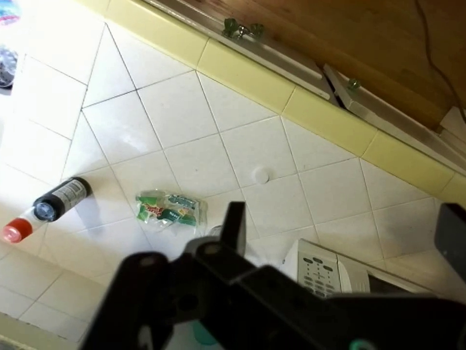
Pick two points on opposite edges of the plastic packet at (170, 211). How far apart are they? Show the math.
True size ~ 12.6 cm
Edges: (137, 207), (205, 216)
Size in pixels = sqrt((205 - 137)**2 + (216 - 207)**2) = 69 px
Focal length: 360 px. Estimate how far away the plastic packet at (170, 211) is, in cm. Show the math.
Distance = focal length * true size / size in pixels = 360 * 12.6 / 69 = 65.7 cm
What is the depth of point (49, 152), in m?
0.654
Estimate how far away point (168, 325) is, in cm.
11.2
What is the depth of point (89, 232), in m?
0.718
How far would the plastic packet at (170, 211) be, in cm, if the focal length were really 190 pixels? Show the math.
Distance = focal length * true size / size in pixels = 190 * 12.6 / 69 = 34.7 cm
